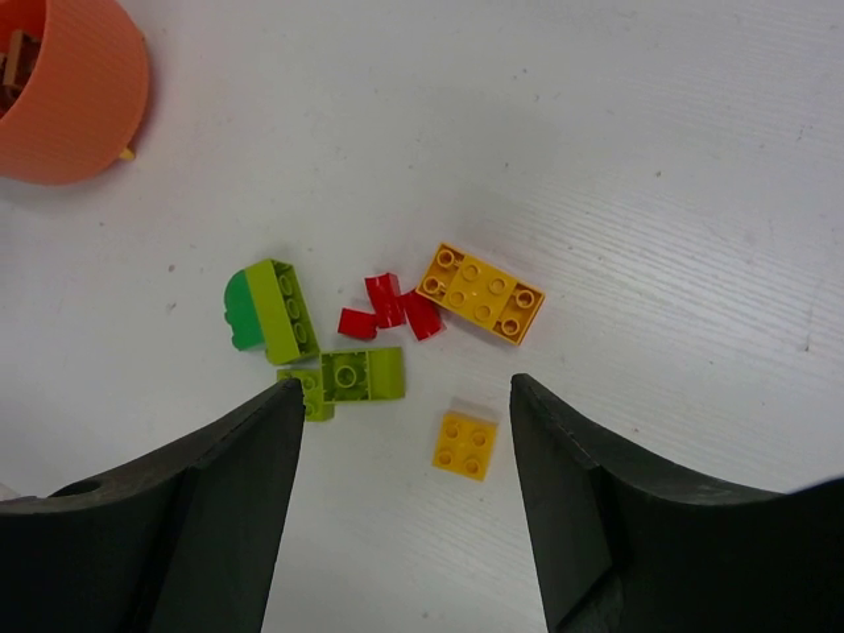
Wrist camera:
**Is the small yellow brick near (466, 445) more than 0.5 inches in width?
(1) No
(2) Yes**
(2) Yes

**How far is the small yellow brick near (466, 445) from where the picture was taken?
(1) 6 inches
(2) 12 inches**
(2) 12 inches

**If I drew a straight line from the lime brick near (354, 377) to the yellow plate near (483, 293), how long would it be?
(1) 4 inches
(2) 2 inches
(3) 8 inches
(4) 6 inches**
(1) 4 inches

**I'm wondering how far the bowl near (73, 94) is from the small yellow brick near (466, 445).
(1) 19 inches
(2) 12 inches**
(2) 12 inches

